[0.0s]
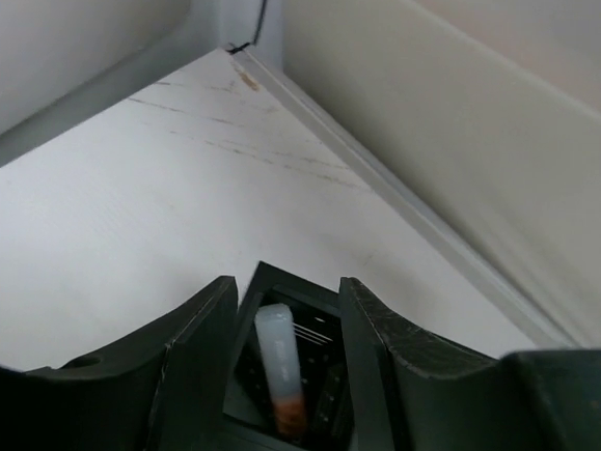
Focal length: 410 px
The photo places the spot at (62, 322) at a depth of 32.6 centimeters.
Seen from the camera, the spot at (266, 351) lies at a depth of 26.3 centimeters.
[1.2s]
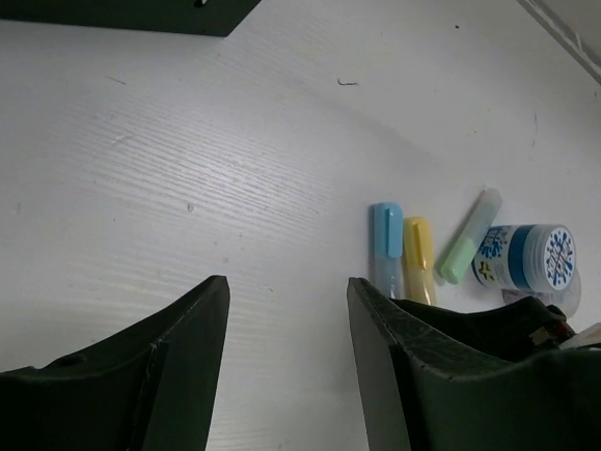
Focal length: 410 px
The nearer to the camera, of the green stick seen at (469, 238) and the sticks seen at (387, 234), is the sticks.
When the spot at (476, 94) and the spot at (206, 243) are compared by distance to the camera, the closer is the spot at (206, 243).
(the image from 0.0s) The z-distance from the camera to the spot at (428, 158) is 44.7 centimeters.
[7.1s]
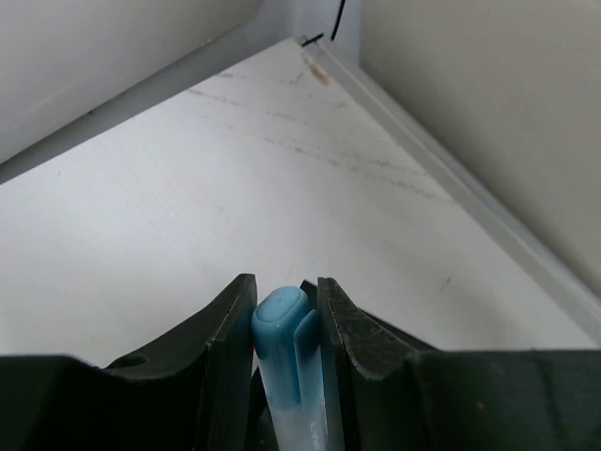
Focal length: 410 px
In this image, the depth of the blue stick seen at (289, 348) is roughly 12.0 centimeters.
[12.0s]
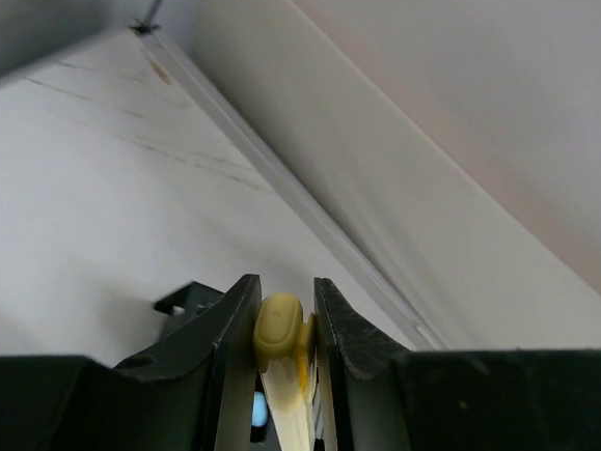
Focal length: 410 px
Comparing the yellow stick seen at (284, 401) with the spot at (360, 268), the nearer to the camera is the yellow stick seen at (284, 401).
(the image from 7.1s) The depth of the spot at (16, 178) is 34.3 centimeters.
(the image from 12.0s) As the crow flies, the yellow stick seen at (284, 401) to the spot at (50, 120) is 37.4 centimeters.
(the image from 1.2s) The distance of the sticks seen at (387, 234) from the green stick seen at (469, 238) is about 10.5 centimeters.
